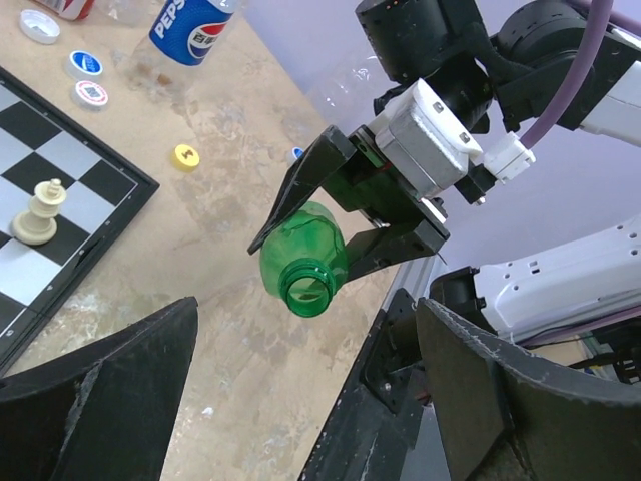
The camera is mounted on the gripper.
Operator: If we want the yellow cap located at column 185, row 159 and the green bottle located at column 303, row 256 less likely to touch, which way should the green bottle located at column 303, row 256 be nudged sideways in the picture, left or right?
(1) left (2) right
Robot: 2
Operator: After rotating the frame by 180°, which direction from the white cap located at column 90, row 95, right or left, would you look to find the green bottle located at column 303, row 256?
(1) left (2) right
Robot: 1
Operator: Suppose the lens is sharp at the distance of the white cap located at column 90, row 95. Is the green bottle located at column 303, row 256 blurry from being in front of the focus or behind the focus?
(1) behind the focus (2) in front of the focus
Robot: 2
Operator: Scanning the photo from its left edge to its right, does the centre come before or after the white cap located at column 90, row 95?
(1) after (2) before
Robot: 1
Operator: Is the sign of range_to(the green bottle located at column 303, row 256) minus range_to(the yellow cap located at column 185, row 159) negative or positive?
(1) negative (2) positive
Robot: 1
